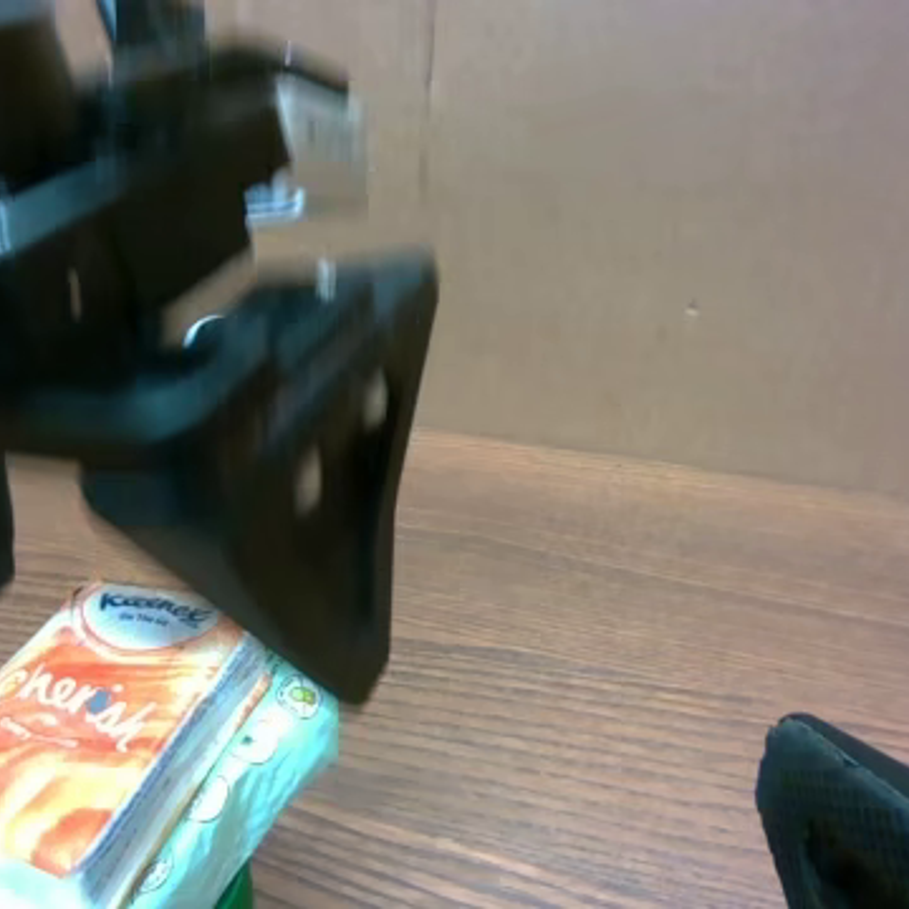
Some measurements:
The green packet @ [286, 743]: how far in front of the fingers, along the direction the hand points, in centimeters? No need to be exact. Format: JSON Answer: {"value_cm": 8}
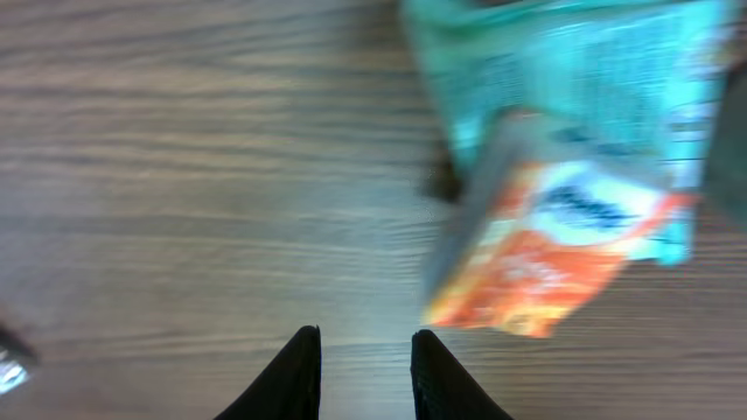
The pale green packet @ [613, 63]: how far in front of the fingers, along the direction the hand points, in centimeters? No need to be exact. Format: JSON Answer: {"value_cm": 3}
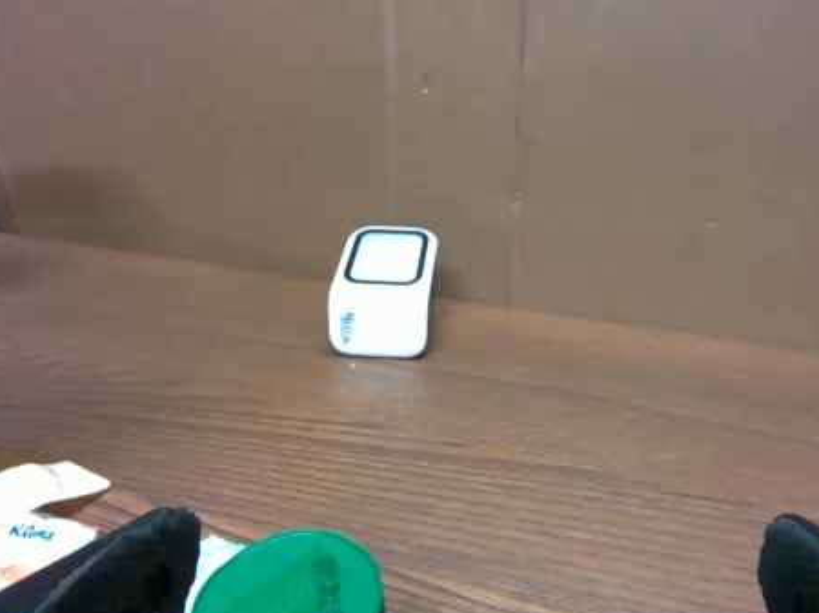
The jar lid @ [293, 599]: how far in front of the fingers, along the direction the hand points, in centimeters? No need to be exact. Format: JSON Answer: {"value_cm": 8}
